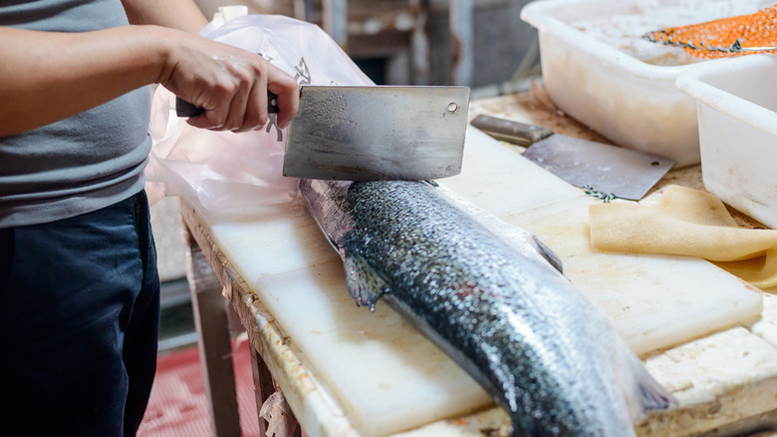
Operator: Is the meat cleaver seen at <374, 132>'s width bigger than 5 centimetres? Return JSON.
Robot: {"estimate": true}
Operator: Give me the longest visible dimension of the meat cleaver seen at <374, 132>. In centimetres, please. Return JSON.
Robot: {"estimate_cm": 31}
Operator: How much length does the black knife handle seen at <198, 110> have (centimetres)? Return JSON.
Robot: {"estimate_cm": 10}
